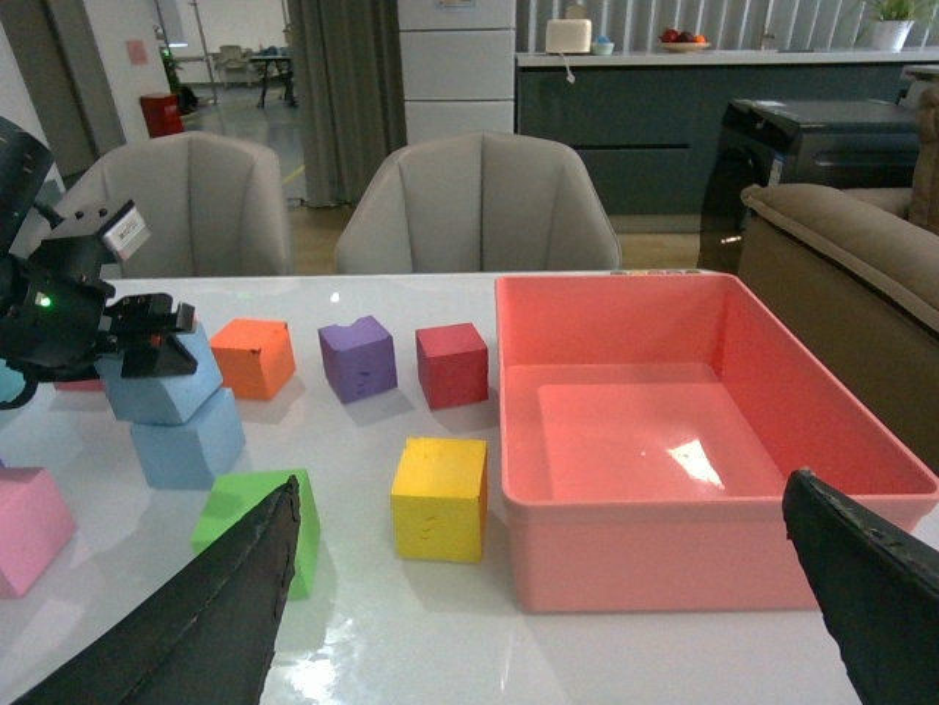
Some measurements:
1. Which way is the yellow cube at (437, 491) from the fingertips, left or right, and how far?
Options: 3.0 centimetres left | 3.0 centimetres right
3.0 centimetres left
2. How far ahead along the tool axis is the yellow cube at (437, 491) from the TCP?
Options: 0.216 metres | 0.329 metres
0.216 metres
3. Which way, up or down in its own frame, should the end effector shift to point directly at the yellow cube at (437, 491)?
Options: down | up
down
